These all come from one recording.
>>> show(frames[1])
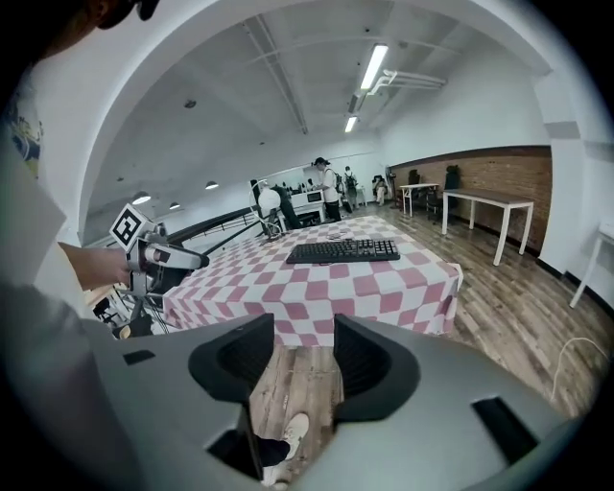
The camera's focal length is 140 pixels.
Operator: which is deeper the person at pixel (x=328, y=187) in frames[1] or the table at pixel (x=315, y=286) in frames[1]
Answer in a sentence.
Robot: Looking at the person at pixel (x=328, y=187) in frames[1] and the table at pixel (x=315, y=286) in frames[1], the one further back is the person.
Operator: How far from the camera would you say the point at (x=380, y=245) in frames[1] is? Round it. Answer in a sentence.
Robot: Along the camera's viewing axis, the point at (x=380, y=245) in frames[1] is 52 centimeters out.
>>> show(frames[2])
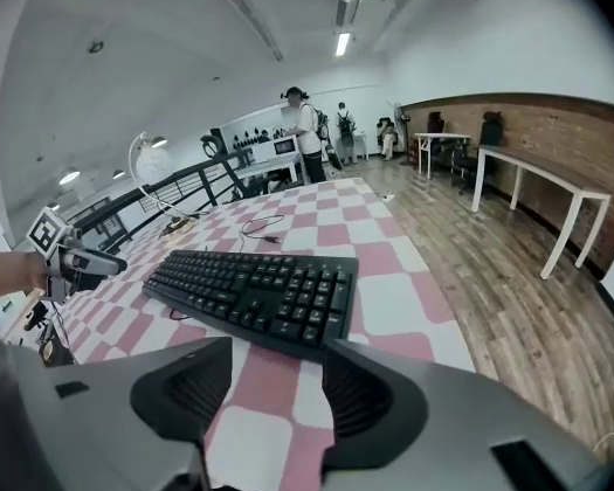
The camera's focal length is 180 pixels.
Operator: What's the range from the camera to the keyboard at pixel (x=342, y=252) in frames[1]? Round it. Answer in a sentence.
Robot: The distance from the camera to the keyboard at pixel (x=342, y=252) in frames[1] comes out to 55 centimeters.
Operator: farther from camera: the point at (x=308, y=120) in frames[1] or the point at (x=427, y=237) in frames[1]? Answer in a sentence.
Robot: For the point at (x=308, y=120) in frames[1] versus the point at (x=427, y=237) in frames[1], the deeper object is the point at (x=308, y=120) in frames[1].
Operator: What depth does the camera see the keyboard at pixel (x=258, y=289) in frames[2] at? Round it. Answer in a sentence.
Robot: The distance from the camera to the keyboard at pixel (x=258, y=289) in frames[2] is 24 centimeters.
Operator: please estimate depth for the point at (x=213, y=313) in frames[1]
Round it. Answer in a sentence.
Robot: From where the picture was taken, the point at (x=213, y=313) in frames[1] is about 52 centimeters away.
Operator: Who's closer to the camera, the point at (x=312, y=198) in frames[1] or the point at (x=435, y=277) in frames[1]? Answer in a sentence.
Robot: Measured from the camera, the closer of the point at (x=312, y=198) in frames[1] and the point at (x=435, y=277) in frames[1] is the point at (x=435, y=277) in frames[1].
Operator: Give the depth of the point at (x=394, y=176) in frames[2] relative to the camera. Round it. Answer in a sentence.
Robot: The point at (x=394, y=176) in frames[2] has a depth from the camera of 337 centimeters.
